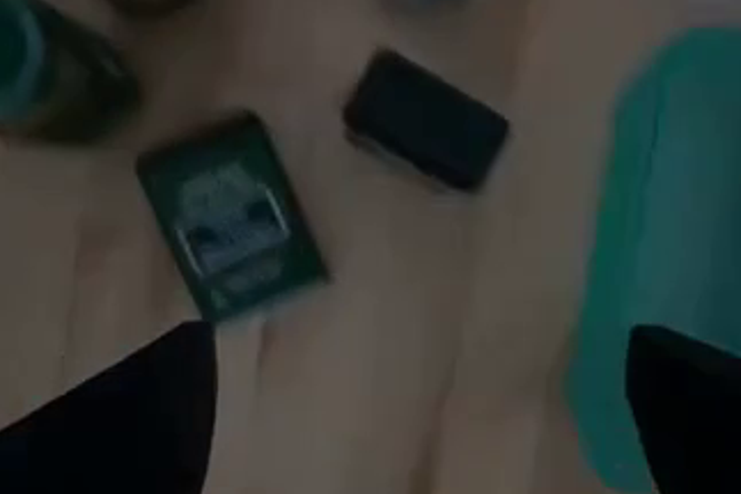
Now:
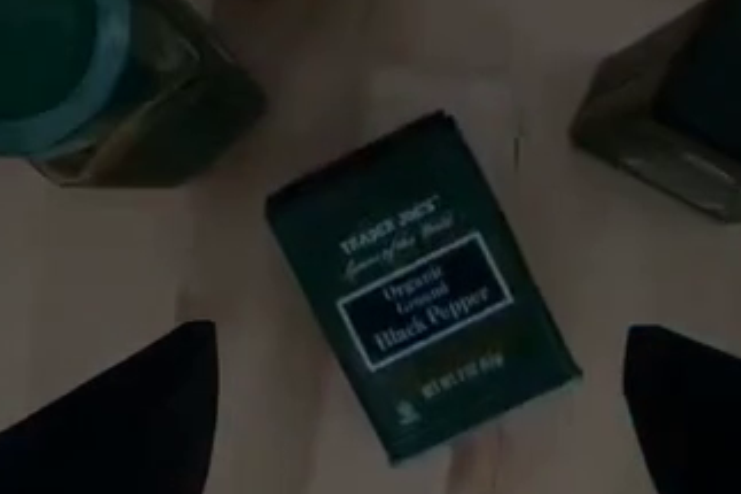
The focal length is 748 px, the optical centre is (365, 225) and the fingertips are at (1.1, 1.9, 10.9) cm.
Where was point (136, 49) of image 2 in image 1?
[47, 67]
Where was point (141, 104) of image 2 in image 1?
[51, 97]
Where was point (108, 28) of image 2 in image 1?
[32, 56]
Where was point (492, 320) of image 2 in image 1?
[274, 247]
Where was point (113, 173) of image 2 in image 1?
[34, 134]
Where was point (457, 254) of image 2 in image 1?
[255, 204]
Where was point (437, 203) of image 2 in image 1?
[243, 171]
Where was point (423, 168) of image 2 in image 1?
[236, 148]
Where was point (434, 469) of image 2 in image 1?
[250, 342]
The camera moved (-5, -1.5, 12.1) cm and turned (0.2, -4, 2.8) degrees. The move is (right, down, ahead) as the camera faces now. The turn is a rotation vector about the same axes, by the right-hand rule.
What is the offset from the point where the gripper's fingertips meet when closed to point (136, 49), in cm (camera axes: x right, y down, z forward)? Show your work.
Same point in image 1: (47, 67)
Lens distortion: small
With the camera's turn undone = (47, 67) rotated by (-0.2, 4, -2.8) degrees = (100, 88)
Shift in y = 88 - 49 = 39 px
Pixels from centre = 88 - 225 = -137 px
Depth = (focal length · move down - pixels from centre · move ahead) / shift = (748 · (-1.5) - (-137) · 12.1) / 39 = (-1122 - (-1657.7)) / 39 = 535.7 / 39 = 13.7 cm
Right of the camera = (x - centre x) · depth / focal length = (136 - 365) · 13.7 / 748 = -4.2 cm
Down from the camera = (y - centre y) · depth / focal length = (49 - 225) · 13.7 / 748 = -3.2 cm
Offset = (right, down, depth) - fingertips = (-4.2, -3.2, 13.7) - (1.1, 1.9, 10.9) = (-5.3, -5.1, 2.8) cm
Between the fingers? no
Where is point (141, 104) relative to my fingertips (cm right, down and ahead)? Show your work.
Same point in image 1: (51, 97)
Lens distortion: small, but the point shifts too little to triangulate reliably
Depth ≈ 14.5 cm
Right of the camera = (x - centre x) · depth / focal length = (141 - 365) · 14.5 / 748 = -4.3 cm
Down from the camera = (y - centre y) · depth / focal length = (104 - 225) · 14.5 / 748 = -2.3 cm
Offset = (right, down, depth) - fingertips = (-4.3, -2.3, 14.5) - (1.1, 1.9, 10.9) = (-5.4, -4.2, 3.6) cm
Between the fingers? no
